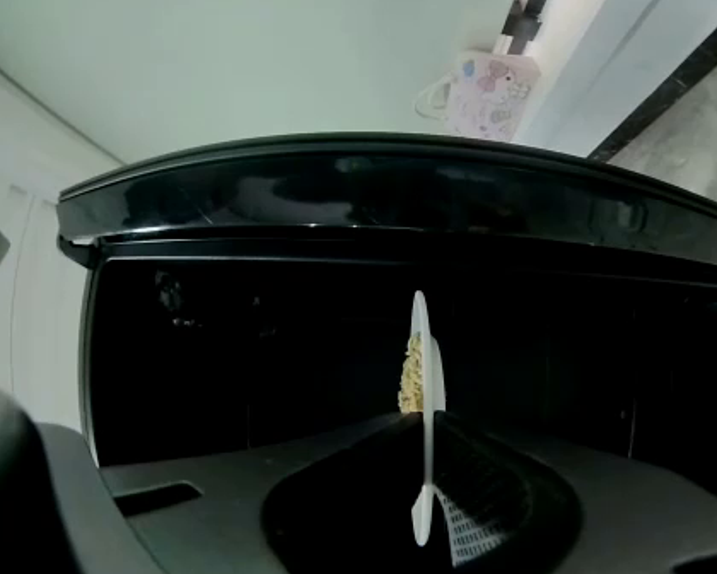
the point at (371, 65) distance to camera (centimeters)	89
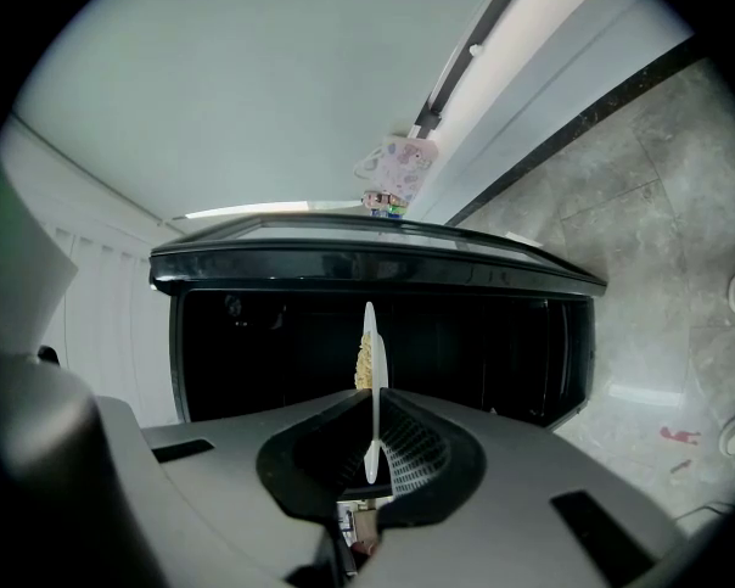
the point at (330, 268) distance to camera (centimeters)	21
